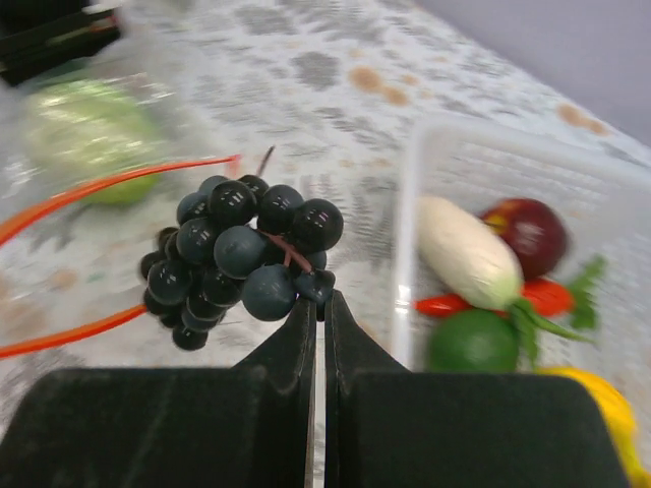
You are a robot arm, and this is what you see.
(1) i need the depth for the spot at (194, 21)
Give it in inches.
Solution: 17.6 inches, roughly.
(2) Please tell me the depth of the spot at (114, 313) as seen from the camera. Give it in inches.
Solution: 12.2 inches.
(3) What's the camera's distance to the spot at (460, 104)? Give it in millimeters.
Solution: It's about 496 millimeters away.
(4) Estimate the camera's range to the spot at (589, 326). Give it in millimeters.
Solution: Around 384 millimeters.
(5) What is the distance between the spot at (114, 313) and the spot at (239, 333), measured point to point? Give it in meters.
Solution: It comes to 0.097 meters.
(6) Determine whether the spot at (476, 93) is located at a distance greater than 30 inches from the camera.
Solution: Nope.
